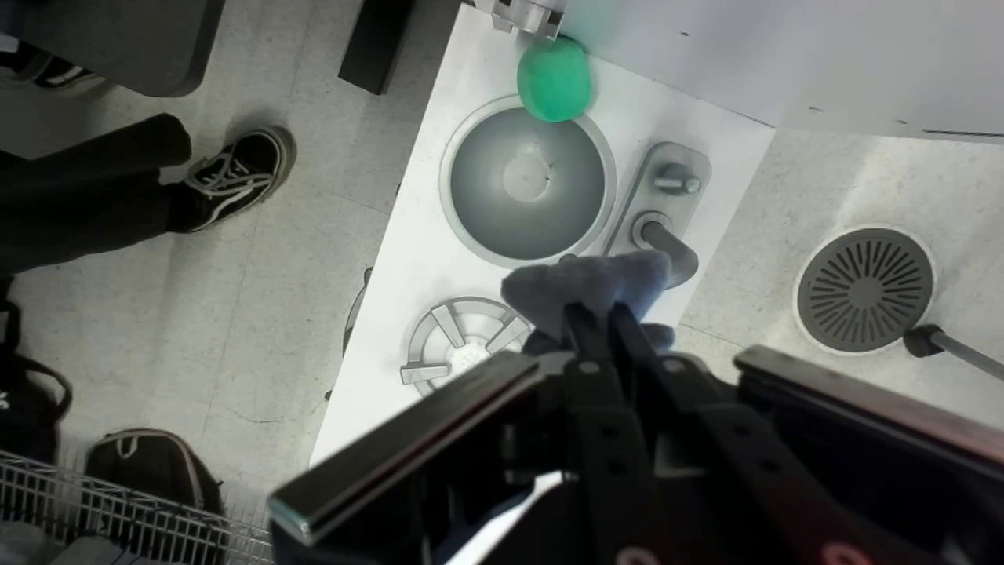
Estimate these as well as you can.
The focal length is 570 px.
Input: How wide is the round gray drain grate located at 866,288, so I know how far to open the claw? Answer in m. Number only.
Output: 0.23
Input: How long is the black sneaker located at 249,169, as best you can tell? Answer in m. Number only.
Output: 0.18
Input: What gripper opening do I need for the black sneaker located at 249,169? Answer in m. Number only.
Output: 0.09
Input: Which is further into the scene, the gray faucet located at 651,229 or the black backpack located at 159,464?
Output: black backpack
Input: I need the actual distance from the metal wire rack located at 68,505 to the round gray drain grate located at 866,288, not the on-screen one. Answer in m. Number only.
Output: 1.50
